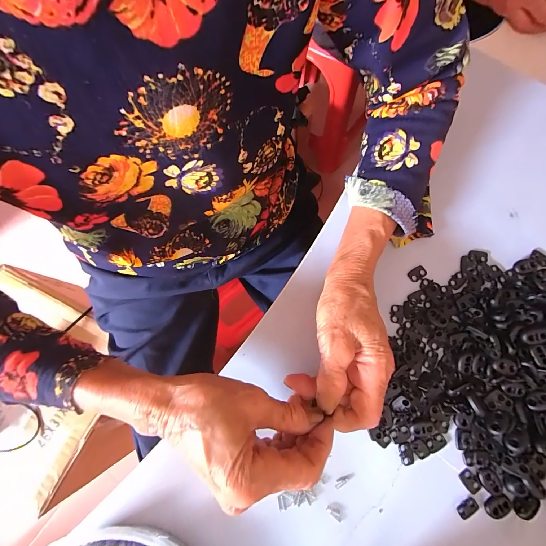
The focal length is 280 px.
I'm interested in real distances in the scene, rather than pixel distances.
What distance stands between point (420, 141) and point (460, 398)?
0.23 meters

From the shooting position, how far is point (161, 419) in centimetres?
18.2

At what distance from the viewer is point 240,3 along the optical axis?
16.7 cm

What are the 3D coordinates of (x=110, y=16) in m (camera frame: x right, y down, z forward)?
(-0.082, -0.129, 0.141)

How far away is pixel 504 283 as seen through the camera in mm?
276

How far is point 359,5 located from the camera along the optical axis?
19.6 centimetres

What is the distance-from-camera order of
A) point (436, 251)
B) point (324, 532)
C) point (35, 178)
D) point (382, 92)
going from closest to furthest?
1. point (35, 178)
2. point (324, 532)
3. point (382, 92)
4. point (436, 251)

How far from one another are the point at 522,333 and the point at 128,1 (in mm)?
372

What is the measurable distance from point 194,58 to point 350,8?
119 millimetres

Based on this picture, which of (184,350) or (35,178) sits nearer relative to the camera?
(35,178)

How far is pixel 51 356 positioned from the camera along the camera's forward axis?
20.3 centimetres

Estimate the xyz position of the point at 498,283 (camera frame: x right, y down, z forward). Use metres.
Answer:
(0.224, 0.011, 0.277)

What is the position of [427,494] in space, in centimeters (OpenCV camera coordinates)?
(13.5, 19.3, 24.3)

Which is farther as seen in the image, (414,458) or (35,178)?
(414,458)

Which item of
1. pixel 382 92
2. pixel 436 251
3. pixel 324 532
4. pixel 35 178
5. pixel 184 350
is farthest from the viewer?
pixel 184 350

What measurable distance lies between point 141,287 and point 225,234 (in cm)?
15.3

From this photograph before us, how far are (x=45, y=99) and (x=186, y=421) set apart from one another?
209mm

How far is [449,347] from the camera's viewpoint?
26.2 cm

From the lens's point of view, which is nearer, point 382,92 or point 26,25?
point 26,25

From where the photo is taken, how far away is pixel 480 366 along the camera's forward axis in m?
0.26

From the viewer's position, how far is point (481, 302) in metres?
0.27

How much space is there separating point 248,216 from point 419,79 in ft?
0.73

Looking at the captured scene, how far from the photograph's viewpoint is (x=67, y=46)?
0.14m
